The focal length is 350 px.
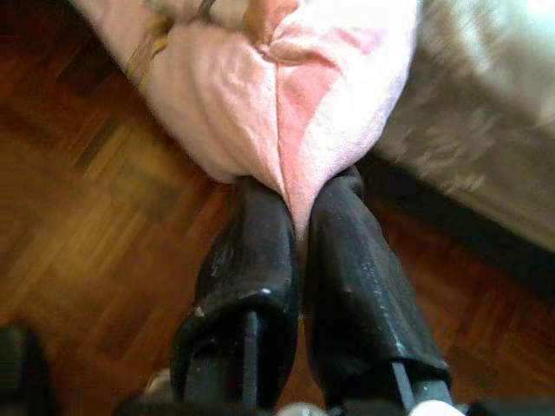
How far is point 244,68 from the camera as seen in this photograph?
83 mm

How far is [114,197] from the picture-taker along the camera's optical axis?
667 millimetres

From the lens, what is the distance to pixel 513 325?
0.839 meters

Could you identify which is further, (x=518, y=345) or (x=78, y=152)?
(x=518, y=345)

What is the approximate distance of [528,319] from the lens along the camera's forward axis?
84.6 centimetres

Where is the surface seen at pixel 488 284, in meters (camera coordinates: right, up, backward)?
(0.532, -0.192, -0.844)

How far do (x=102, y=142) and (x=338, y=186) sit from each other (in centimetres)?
72.1

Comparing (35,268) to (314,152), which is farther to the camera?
(35,268)

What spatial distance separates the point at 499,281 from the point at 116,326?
872 mm

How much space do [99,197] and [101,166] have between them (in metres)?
0.061

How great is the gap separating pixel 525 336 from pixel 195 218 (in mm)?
842

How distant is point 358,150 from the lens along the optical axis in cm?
7.6

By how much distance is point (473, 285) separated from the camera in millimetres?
841

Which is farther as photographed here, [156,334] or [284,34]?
[156,334]

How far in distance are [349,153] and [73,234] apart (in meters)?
0.689

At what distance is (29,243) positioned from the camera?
2.058 feet

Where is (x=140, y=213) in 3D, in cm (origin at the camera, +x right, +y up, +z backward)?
(-25.4, -1.4, -66.9)

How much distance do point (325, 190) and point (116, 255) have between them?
661 millimetres

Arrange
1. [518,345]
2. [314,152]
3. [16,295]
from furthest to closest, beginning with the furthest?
1. [518,345]
2. [16,295]
3. [314,152]

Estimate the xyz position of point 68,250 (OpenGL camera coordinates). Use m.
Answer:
(-0.375, -0.081, -0.636)

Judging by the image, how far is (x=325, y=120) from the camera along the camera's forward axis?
0.237ft

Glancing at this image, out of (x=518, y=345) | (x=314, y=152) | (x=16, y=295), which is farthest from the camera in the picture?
(x=518, y=345)

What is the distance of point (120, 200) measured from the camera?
667 millimetres
